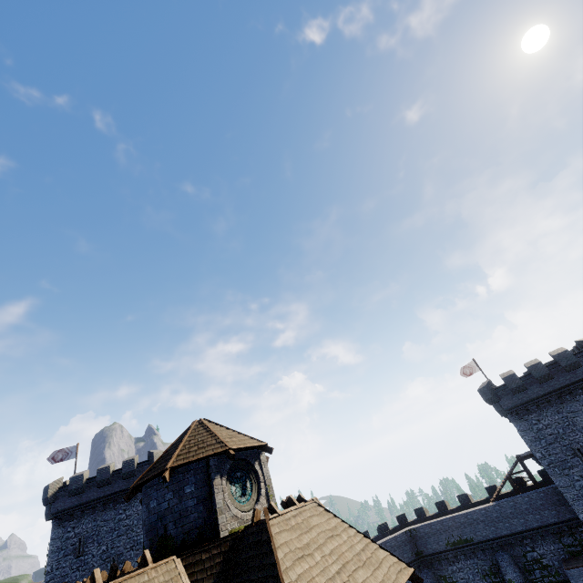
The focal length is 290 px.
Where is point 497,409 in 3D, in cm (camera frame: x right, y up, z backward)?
(2190, -1252, -3094)

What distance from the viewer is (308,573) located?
28.8ft

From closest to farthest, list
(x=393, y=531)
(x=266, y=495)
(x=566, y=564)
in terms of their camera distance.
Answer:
(x=266, y=495) → (x=566, y=564) → (x=393, y=531)

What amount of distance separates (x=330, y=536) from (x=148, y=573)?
609 centimetres

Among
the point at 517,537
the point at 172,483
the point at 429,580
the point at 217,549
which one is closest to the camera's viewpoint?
the point at 217,549

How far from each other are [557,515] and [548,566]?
4.82 meters

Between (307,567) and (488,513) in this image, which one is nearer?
(307,567)

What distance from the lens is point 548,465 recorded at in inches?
1090

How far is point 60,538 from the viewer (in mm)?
28906

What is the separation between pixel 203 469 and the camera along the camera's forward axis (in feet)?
38.9

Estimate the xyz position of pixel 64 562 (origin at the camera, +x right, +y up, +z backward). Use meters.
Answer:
(-21.78, -25.97, -27.94)

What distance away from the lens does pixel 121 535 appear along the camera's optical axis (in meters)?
29.6

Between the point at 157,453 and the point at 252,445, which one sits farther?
the point at 157,453

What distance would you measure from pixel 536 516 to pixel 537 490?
7.92 ft

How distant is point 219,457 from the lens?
1248 cm

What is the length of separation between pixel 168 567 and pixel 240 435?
544 centimetres

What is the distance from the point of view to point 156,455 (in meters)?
33.3

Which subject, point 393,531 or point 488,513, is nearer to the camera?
point 488,513

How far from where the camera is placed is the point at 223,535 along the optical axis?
10.7m

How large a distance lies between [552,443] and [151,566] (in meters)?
35.4

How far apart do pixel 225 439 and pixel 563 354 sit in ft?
110

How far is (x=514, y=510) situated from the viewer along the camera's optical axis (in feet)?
99.3

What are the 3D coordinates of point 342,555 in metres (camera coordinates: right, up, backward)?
(1.76, -9.16, -10.12)
